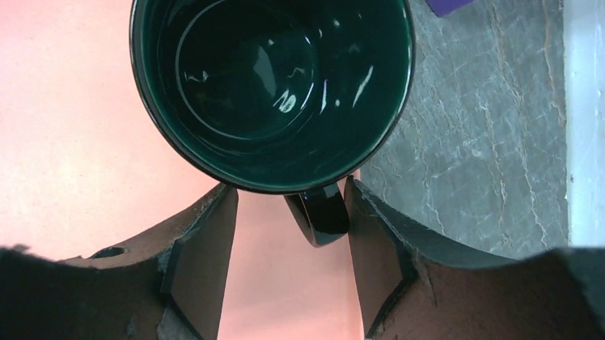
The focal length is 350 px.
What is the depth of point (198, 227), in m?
0.09
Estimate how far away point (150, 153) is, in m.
0.18
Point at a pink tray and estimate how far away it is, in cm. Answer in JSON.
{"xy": [70, 177], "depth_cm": 17.0}
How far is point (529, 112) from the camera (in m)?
0.25
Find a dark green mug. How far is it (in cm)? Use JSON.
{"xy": [271, 31], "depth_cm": 15.8}
